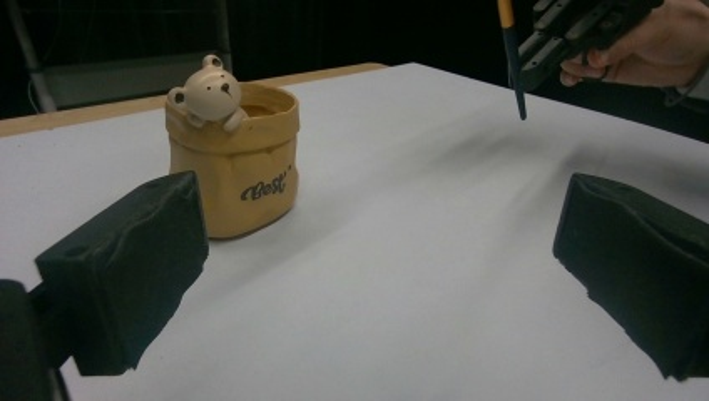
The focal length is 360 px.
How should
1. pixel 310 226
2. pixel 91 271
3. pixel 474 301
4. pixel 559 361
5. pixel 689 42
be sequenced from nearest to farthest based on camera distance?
1. pixel 91 271
2. pixel 559 361
3. pixel 474 301
4. pixel 310 226
5. pixel 689 42

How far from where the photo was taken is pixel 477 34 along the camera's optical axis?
3.390 feet

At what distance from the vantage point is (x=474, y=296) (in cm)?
20.8

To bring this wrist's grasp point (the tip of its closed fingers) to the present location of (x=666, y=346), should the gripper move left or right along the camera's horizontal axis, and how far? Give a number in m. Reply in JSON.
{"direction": "right", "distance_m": 0.045}

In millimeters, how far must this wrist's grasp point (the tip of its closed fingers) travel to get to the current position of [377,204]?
168

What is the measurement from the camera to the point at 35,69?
127.3cm

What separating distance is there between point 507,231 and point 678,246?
0.216 metres

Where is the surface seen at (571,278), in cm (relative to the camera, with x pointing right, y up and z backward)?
(13.8, -4.9, -23.0)

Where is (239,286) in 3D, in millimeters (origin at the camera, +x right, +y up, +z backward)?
(-62, -47, -197)

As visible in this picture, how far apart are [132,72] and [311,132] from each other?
155.9 centimetres

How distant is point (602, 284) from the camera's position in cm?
7.5

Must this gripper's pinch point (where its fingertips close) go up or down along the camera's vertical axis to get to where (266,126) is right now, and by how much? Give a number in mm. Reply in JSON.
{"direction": "up", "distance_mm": 44}

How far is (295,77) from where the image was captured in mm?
615

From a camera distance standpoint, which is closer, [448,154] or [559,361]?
[559,361]

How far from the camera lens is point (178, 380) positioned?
0.150 meters

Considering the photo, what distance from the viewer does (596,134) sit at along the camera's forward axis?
0.477 m

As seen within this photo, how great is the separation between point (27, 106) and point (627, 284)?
1990mm

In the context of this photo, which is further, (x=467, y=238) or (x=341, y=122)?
(x=341, y=122)

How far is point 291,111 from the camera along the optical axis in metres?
0.217

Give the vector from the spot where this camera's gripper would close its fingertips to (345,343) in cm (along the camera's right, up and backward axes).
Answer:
(-1.4, -6.6, -6.2)

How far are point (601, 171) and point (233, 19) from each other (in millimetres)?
2313

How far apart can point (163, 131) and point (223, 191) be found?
0.194 m

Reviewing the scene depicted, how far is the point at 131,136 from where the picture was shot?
33.7 cm

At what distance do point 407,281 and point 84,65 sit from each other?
68.72 inches

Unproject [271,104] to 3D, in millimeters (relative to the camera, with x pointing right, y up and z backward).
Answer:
(-57, 67, -251)

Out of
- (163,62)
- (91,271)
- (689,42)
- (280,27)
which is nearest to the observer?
(91,271)

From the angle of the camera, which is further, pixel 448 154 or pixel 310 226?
pixel 448 154
